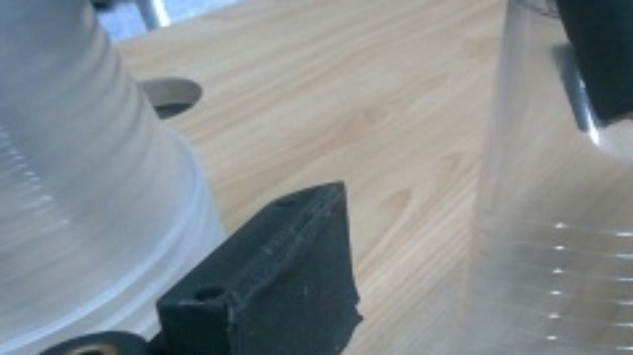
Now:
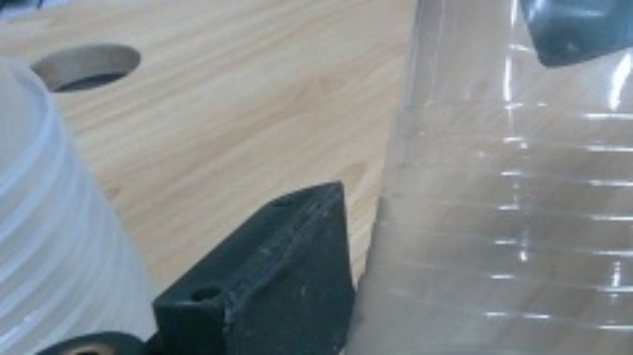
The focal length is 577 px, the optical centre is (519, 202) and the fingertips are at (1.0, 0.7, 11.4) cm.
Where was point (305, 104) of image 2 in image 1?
[353, 135]
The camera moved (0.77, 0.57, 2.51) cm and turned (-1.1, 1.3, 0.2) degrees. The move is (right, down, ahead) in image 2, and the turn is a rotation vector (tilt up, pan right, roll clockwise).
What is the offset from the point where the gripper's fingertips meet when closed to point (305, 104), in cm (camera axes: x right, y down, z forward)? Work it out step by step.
Match in image 1: (353, 135)
Lens distortion: small
Corrected for the turn = (353, 135) rotated by (1.1, -1.3, -0.2) degrees = (338, 124)
Parallax in x = 338 − 305 = 33 px
Pixels from centre = 338 − 519 = -181 px
Depth = (focal length × move right − pixels from centre × move ahead) ÷ parallax = (577 × 0.77 − (-181) × 2.51) ÷ 33 = (444.29 − (-454.31)) ÷ 33 = 898.6 ÷ 33 = 27.2 cm
Right of the camera = (x − centre x) × depth ÷ focal length = (305 − 519) × 27.2 ÷ 577 = -10.1 cm
Down from the camera = (y − centre y) × depth ÷ focal length = (104 − 202) × 27.2 ÷ 577 = -4.6 cm
Offset = (right, down, depth) − fingertips = (-10.1, -4.6, 27.2) − (1.0, 0.7, 11.4) = (-11.1, -5.3, 15.8) cm
Is that point where the fingertips would close? no
